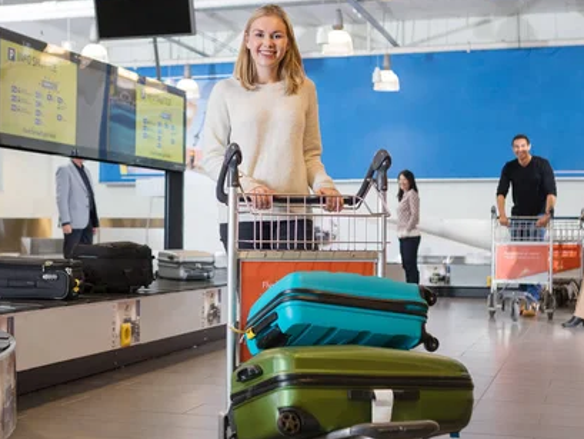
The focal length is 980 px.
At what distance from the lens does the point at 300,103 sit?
3.45 meters

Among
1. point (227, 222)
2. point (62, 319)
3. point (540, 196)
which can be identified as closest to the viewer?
point (227, 222)

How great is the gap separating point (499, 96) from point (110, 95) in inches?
393

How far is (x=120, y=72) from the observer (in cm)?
717

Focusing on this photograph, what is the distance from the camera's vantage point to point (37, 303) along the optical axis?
4.89 meters

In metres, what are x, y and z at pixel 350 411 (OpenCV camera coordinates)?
(0.16, 0.52, 2.63)

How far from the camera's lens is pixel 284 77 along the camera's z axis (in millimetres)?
3461

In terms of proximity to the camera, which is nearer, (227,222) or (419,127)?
(227,222)

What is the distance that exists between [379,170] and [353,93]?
13.5 metres

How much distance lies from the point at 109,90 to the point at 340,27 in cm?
630

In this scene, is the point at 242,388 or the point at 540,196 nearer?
the point at 242,388

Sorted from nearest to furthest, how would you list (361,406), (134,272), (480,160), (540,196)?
1. (361,406)
2. (134,272)
3. (540,196)
4. (480,160)

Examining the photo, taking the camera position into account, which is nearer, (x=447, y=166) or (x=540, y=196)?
(x=540, y=196)

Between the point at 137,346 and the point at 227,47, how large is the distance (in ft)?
40.4

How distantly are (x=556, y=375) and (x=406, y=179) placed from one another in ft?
21.4

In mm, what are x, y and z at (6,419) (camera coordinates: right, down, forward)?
(-924, 647, 3122)

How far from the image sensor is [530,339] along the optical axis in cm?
785

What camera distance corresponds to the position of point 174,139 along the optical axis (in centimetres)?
818

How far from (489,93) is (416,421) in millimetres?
13740

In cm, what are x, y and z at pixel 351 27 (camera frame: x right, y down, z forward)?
(104, -332, 1707)

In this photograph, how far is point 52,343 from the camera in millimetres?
4816

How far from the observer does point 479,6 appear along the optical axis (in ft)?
51.4

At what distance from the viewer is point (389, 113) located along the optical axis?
1630cm
